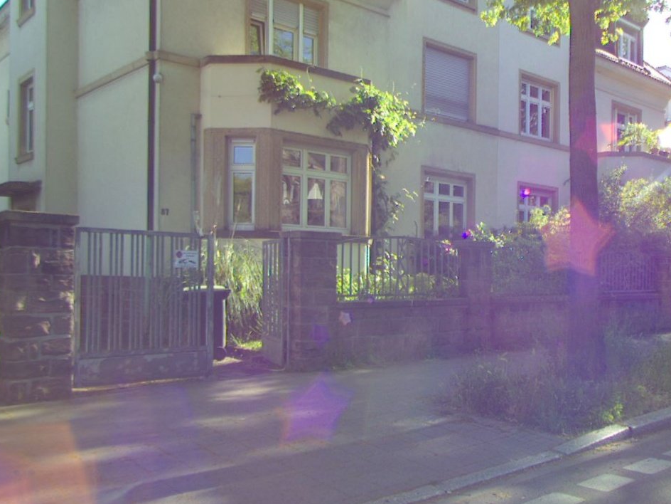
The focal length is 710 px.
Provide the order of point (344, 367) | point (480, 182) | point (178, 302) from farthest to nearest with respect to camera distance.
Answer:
point (480, 182)
point (344, 367)
point (178, 302)

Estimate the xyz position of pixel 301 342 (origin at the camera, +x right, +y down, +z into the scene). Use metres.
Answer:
(-0.43, 1.14, 9.31)

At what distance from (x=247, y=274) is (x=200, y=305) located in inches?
147

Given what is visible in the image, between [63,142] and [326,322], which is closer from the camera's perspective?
[326,322]

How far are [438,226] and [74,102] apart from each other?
34.1ft

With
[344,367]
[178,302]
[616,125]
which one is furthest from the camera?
[616,125]

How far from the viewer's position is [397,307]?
406 inches

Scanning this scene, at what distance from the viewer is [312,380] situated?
27.6 feet

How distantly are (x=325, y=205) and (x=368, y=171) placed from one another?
270 centimetres

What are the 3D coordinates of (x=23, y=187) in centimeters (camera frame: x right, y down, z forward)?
(-719, -143, 1711)

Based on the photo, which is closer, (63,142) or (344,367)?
(344,367)

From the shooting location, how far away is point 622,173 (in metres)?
22.4

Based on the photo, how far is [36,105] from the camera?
55.6ft

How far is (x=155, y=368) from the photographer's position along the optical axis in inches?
324

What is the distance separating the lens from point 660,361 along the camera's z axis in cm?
851

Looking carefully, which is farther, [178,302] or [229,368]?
[229,368]

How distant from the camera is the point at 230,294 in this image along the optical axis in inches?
470

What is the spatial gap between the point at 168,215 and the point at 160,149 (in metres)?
1.18

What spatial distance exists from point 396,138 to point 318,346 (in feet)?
28.5

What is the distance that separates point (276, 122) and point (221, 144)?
1.11 m

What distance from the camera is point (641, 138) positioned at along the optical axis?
22716 millimetres

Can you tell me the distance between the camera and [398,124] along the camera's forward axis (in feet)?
51.8

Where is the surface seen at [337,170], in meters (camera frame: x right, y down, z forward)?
(0.06, -1.62, 14.69)
